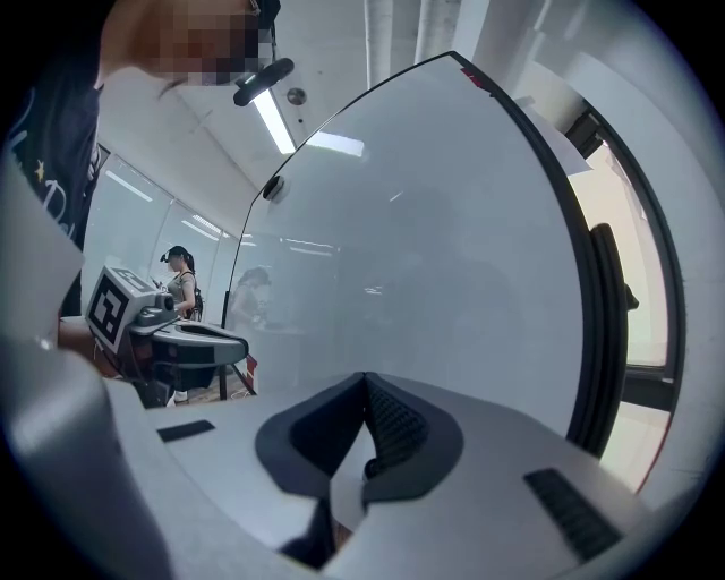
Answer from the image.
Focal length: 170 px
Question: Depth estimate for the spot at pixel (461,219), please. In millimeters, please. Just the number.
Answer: 153

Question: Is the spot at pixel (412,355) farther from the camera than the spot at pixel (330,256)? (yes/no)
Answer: no

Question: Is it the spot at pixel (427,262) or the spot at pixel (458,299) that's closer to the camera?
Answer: spot at pixel (458,299)

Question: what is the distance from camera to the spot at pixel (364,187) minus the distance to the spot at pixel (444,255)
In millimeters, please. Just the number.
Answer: 95

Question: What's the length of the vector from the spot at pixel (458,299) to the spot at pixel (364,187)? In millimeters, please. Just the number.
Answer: 224

